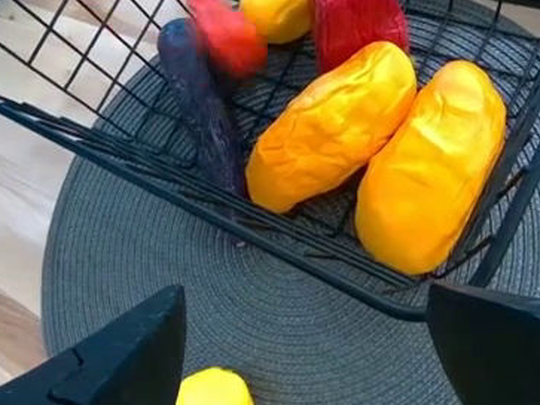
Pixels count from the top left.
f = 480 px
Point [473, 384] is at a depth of 8.6 cm.
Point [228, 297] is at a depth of 30.1 cm.
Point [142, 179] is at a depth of 19.3 cm.
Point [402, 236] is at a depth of 24.0 cm.
